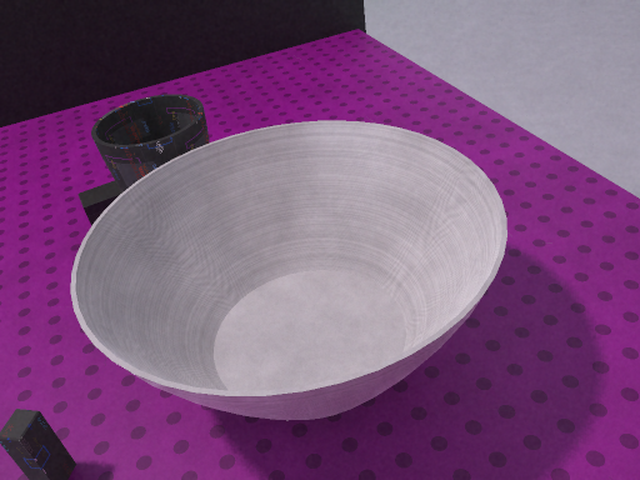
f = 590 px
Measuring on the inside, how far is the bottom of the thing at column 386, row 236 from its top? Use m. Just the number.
0.095

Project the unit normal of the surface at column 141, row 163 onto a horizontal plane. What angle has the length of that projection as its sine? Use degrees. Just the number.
86

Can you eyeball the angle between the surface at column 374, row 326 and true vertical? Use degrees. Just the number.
90

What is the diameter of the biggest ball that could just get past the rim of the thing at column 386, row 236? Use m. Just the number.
0.239

